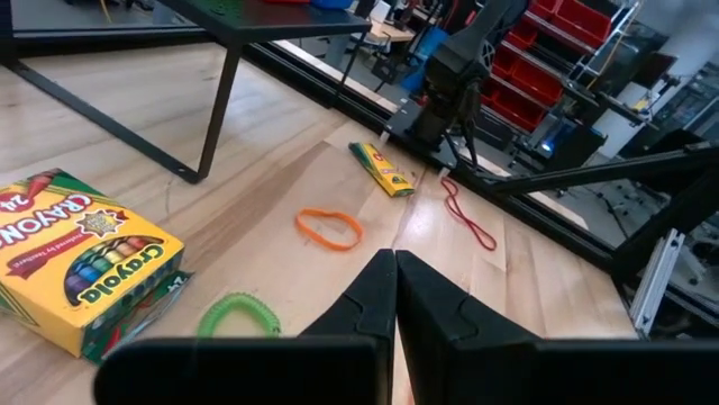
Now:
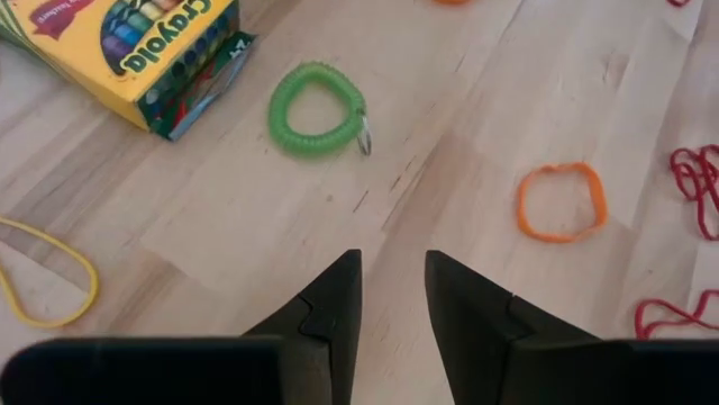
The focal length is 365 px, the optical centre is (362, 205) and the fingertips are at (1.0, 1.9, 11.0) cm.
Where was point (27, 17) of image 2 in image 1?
[5, 263]
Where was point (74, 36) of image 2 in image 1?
[42, 276]
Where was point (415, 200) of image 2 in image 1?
out of view
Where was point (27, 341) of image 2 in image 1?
out of view
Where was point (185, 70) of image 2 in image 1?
[131, 301]
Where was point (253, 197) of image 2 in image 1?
out of view
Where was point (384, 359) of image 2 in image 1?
out of view
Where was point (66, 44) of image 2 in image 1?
[33, 282]
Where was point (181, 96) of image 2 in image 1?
[119, 323]
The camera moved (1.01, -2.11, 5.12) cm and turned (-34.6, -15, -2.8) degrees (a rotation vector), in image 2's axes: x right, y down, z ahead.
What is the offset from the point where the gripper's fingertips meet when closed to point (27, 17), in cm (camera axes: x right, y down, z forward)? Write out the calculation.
Match in image 1: (5, 263)
Lens distortion: small
With the camera's turn undone = (5, 263) rotated by (34.6, 15, 2.8) degrees = (137, 26)
Shift in x = 137 − 27 = 110 px
Pixels from centre = 137 − 362 = -225 px
Depth = (focal length × move right − pixels from centre × move ahead) / shift = (365 × 1.01 − (-225) × 5.12) / 110 = (368.65 − (-1152)) / 110 = 1520.65 / 110 = 13.8 cm
Right of the camera ≈ -12.8 cm
Down from the camera ≈ -7.2 cm
Offset = (right, down, depth) − fingertips = (-12.8, -7.2, 13.8) − (1.0, 1.9, 11.0) = (-13.8, -9.1, 2.8) cm
If I closed now, would that point be between the fingertips? no
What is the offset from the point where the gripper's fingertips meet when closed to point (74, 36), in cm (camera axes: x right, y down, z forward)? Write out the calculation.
Match in image 1: (42, 276)
Lens distortion: small
With the camera's turn undone = (42, 276) rotated by (34.6, 15, 2.8) degrees = (169, 39)
Shift in x = 169 − 74 = 95 px
Pixels from centre = 169 − 362 = -193 px
Depth = (focal length × move right − pixels from centre × move ahead) / shift = (365 × 1.01 − (-193) × 5.12) / 95 = (368.65 − (-988.16)) / 95 = 1356.81 / 95 = 14.3 cm
Right of the camera = (x − centre x) × depth / focal length = (74 − 362) × 14.3 / 365 = -11.3 cm
Down from the camera = (y − centre y) × depth / focal length = (36 − 205) × 14.3 / 365 = -6.6 cm
Offset = (right, down, depth) − fingertips = (-11.3, -6.6, 14.3) − (1.0, 1.9, 11.0) = (-12.3, -8.5, 3.3) cm
If I closed now, would that point be between the fingertips? no
